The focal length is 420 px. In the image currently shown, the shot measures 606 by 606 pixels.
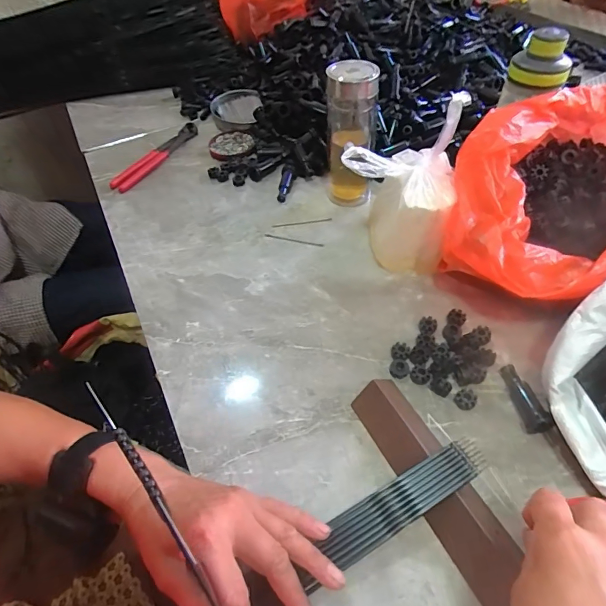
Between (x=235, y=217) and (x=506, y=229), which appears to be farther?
(x=235, y=217)

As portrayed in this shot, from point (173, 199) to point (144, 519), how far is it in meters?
0.481

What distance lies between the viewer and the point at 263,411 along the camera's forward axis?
0.417 m

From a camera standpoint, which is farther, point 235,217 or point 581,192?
point 235,217

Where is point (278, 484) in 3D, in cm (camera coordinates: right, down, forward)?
(-2.2, 16.1, 37.1)

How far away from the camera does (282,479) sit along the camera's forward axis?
373mm

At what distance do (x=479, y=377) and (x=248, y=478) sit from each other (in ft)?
0.801

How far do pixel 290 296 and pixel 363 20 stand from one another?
25.61 inches

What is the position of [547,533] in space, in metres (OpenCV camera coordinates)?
(0.140, 0.132, 0.238)

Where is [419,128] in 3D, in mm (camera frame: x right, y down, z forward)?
(182, -272, 652)

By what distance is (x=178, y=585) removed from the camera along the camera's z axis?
29.4 centimetres

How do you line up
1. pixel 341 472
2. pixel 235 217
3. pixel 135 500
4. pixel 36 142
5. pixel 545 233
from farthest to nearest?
1. pixel 36 142
2. pixel 235 217
3. pixel 545 233
4. pixel 341 472
5. pixel 135 500

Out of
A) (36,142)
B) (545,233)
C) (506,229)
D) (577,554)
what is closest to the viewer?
(577,554)

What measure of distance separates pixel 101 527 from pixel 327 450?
20.2 centimetres

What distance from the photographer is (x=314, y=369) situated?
1.451 feet

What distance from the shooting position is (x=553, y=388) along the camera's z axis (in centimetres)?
35.3

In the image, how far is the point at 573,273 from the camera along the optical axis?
0.413 metres

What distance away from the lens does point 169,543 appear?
0.977ft

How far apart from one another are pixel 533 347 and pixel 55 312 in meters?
0.757

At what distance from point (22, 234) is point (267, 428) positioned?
77.1 cm

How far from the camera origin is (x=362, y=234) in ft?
1.890

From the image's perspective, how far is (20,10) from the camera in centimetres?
116.2

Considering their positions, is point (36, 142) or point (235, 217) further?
point (36, 142)
